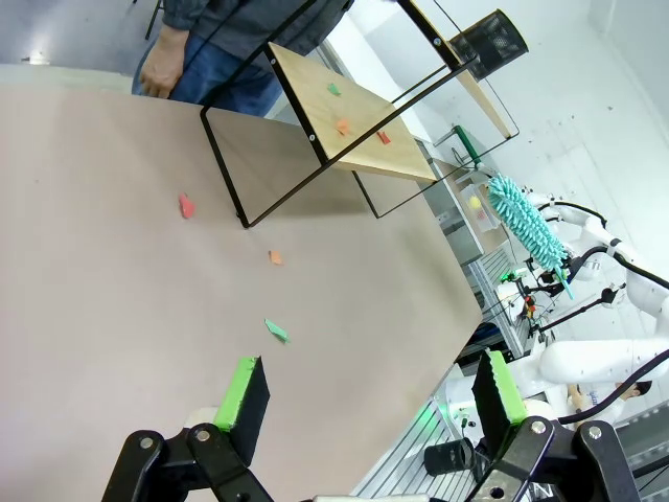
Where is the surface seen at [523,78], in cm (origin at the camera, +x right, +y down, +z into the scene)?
(189.0, -178.0, 318.4)

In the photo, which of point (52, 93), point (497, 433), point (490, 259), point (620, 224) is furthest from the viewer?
point (620, 224)

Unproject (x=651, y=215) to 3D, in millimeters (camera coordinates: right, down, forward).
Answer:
(2951, -379, 2625)

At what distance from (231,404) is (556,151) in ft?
12.69

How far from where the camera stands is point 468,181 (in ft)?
7.46

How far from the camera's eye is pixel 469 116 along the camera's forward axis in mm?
3317

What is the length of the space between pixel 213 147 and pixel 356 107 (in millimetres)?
240

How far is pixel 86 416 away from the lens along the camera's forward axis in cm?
24.8

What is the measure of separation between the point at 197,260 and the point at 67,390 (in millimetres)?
214

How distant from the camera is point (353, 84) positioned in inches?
25.43

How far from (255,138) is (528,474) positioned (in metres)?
0.63

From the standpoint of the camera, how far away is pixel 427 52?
2.93 metres

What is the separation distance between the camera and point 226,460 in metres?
0.09

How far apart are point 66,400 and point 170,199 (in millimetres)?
265

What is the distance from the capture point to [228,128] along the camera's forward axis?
0.57 m

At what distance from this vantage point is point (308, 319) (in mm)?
519

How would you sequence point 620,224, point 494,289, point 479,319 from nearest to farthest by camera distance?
1. point 479,319
2. point 494,289
3. point 620,224

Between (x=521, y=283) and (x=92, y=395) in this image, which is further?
(x=521, y=283)

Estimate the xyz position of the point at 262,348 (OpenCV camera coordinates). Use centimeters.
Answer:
(-8.5, 10.9, 43.7)

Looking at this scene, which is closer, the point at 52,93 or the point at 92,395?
the point at 92,395

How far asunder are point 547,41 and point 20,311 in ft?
14.00

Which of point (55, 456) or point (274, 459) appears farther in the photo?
point (274, 459)

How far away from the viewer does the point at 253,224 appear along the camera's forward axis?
1.636 ft
